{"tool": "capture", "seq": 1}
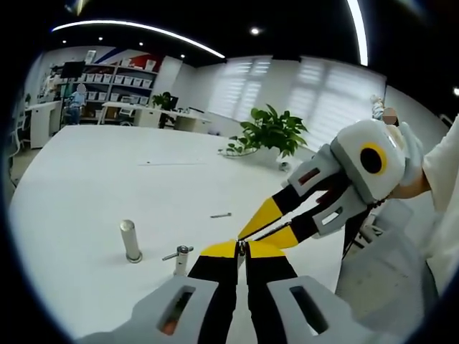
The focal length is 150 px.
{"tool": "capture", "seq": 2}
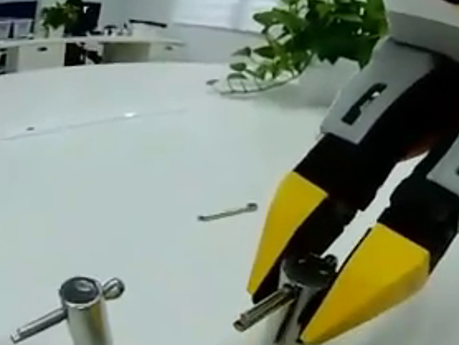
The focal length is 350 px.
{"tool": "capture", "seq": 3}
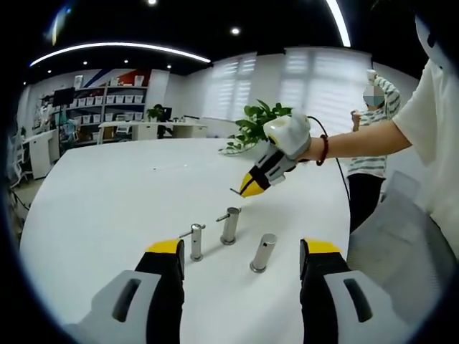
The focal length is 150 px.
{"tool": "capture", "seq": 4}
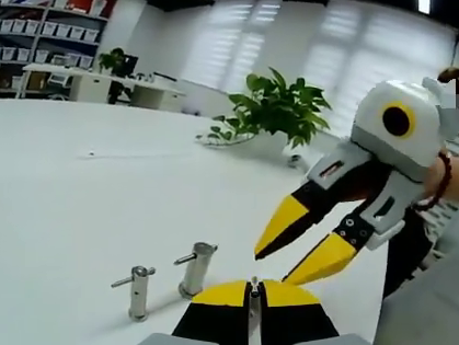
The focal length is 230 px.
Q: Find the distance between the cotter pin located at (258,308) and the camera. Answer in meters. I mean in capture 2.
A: ~0.10 m
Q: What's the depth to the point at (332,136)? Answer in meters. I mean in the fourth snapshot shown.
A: ~2.37 m
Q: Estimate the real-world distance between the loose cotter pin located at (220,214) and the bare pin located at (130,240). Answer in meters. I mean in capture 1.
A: ~0.22 m
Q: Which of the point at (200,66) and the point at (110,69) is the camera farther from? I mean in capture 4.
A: The point at (200,66)
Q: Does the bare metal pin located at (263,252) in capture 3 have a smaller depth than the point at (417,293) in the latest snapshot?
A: Yep
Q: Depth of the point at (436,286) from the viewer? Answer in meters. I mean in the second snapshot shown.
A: ~0.21 m
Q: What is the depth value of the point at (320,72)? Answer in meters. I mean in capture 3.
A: ~1.93 m
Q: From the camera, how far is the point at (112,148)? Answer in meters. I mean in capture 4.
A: ~0.51 m
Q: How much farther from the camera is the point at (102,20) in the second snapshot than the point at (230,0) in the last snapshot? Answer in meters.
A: 1.45 m
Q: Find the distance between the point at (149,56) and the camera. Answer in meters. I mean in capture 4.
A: ~4.88 m
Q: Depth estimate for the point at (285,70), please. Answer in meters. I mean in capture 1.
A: ~2.48 m
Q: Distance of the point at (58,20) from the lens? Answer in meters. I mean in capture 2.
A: ~2.83 m
